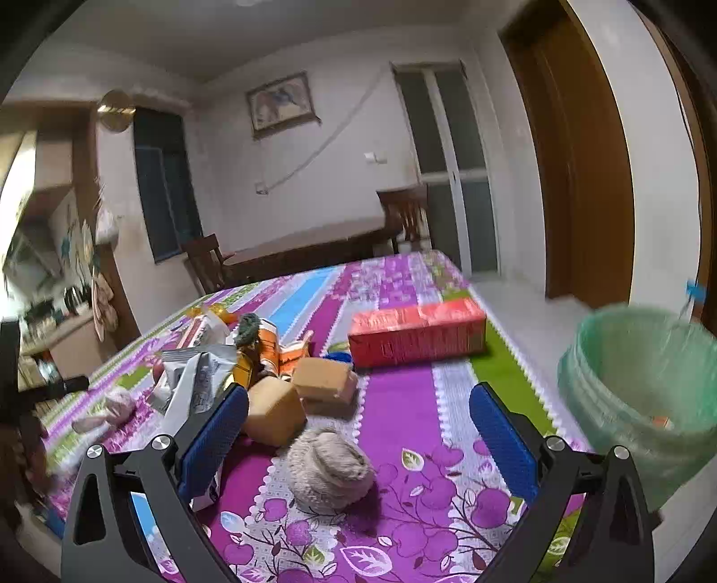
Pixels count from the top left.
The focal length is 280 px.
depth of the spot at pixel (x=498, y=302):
195cm
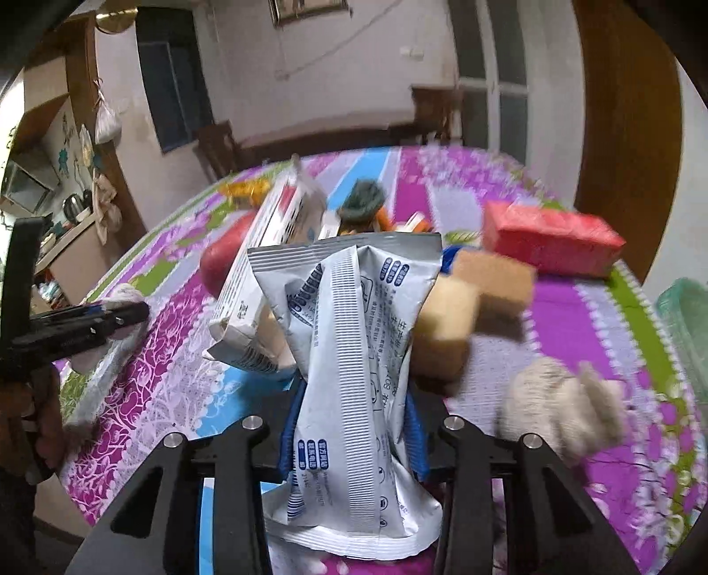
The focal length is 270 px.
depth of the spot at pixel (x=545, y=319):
14cm
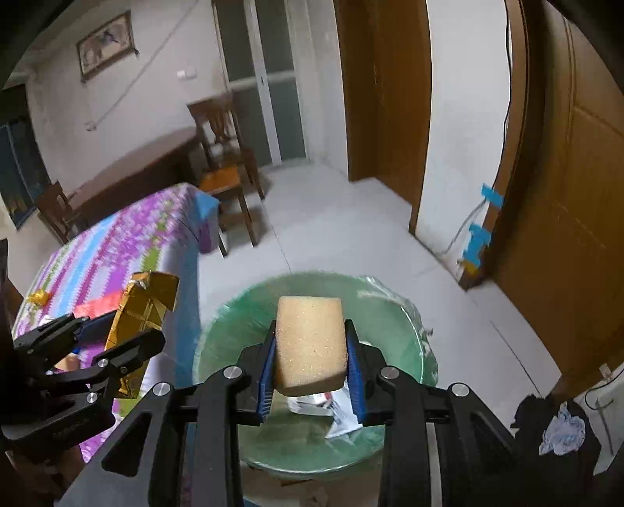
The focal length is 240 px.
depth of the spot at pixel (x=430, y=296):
110cm
